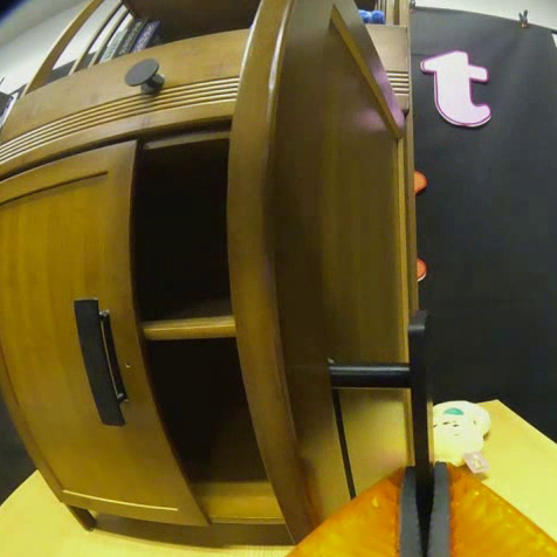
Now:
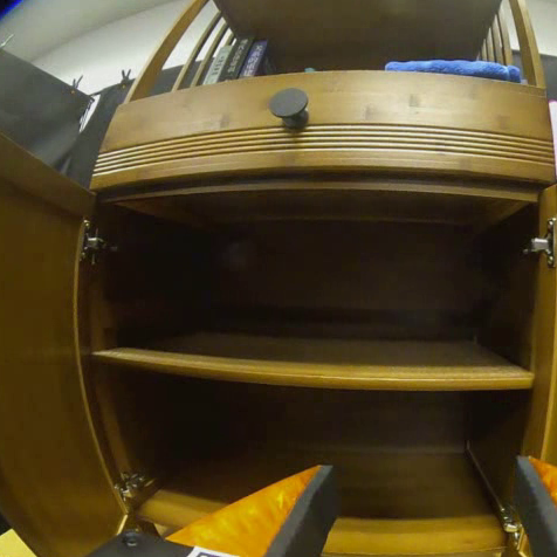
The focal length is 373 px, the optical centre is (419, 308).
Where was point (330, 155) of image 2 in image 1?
[180, 112]
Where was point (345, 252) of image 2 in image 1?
hidden
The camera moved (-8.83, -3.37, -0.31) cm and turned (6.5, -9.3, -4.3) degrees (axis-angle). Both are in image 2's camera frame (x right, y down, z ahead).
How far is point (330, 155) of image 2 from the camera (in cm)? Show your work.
In image 1: (180, 112)
Lens distortion: too large to triangulate
Estimated depth ≈ 32.5 cm
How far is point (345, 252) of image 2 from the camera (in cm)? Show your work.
In image 1: hidden, so can't triangulate
Estimated depth ≈ 68.6 cm
